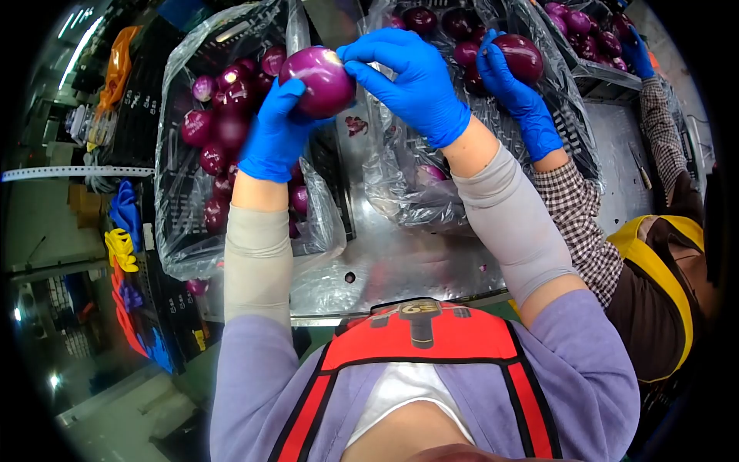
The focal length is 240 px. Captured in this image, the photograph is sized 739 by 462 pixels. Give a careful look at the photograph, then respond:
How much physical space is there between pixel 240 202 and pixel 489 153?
0.909 ft

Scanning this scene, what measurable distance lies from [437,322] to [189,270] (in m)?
0.428

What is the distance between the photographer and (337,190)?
19.32 inches

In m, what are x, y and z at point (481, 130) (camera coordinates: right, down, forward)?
(0.123, -0.098, 0.204)

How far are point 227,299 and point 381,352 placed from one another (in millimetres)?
211

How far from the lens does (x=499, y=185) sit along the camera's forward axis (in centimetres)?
21.1

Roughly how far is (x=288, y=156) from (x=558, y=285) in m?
0.344

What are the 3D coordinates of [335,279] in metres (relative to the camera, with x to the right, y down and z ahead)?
(-0.058, 0.122, 0.547)

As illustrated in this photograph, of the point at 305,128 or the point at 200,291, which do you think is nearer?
the point at 305,128

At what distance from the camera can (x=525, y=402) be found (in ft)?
0.411

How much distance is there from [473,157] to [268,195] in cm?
22.6

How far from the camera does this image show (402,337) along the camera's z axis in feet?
0.788

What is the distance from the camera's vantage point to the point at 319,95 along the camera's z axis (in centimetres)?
20.1

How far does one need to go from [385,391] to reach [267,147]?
271mm

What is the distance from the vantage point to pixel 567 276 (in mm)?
190

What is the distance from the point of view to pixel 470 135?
0.653ft

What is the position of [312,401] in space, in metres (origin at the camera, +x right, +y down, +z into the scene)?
(-0.046, 0.168, 0.179)

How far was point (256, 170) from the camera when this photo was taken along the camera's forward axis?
239mm

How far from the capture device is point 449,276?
1.698ft
